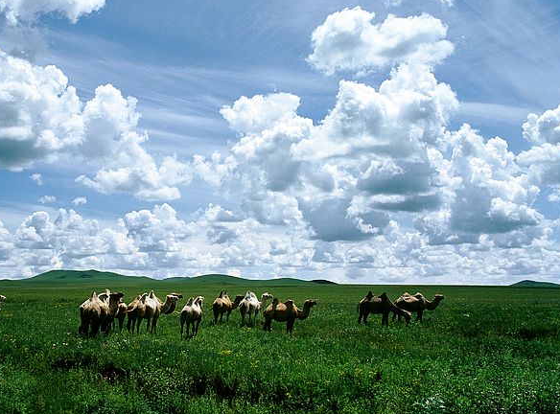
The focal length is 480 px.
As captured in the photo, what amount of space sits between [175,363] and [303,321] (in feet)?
52.2

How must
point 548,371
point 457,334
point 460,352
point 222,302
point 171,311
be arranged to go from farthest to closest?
point 171,311
point 222,302
point 457,334
point 460,352
point 548,371

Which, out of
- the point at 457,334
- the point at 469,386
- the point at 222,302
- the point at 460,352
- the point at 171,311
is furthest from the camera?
the point at 171,311

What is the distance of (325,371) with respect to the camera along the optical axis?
589 inches

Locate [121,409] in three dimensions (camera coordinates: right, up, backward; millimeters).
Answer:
(-4024, -5122, -12125)

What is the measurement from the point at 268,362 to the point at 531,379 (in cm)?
778

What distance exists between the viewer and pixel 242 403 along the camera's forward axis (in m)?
12.8

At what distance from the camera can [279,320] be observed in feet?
87.8

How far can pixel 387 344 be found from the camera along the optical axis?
68.5 ft

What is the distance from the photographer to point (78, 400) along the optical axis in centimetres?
1251

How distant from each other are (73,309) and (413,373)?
3449 cm

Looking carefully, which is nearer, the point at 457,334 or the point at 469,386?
the point at 469,386

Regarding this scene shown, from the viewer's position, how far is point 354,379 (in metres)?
14.2

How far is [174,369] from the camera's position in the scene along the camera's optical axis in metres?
15.3

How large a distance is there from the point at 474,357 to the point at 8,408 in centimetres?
1535

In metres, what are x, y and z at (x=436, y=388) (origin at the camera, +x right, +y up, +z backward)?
(4.08, -4.75, -12.95)

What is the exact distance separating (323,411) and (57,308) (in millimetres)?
36779

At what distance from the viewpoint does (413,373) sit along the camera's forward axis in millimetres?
15097

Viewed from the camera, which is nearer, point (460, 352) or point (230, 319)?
point (460, 352)

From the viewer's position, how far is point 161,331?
85.1 ft

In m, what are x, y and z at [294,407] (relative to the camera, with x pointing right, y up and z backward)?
(0.37, -5.31, -12.92)

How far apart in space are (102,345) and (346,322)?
1586cm
